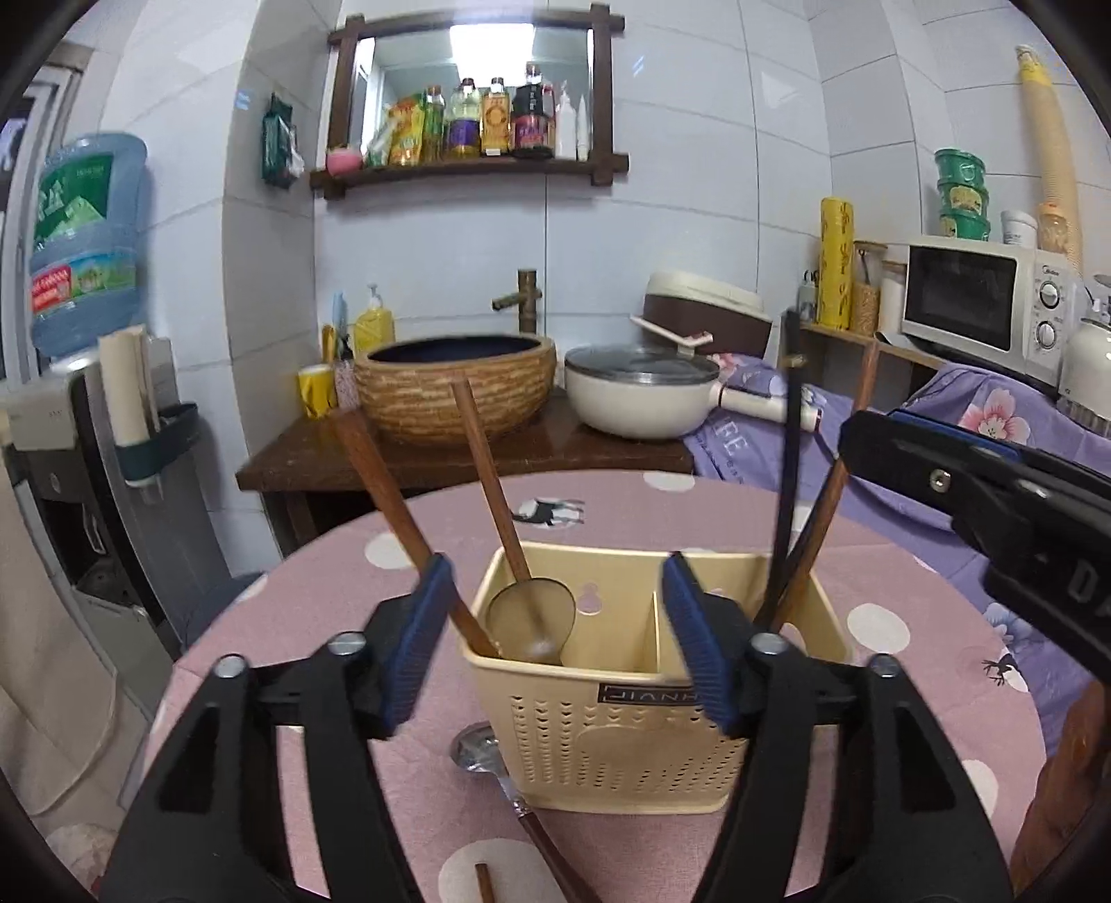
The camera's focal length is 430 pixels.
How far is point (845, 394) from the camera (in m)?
1.06
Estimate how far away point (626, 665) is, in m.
0.20
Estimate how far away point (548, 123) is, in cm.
75.4
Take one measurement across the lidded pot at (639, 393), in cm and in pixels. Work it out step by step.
Actual size ≈ 32.4 cm
Edges: (566, 392), (753, 392)
Size in the image = 753 - 566 = 187 px
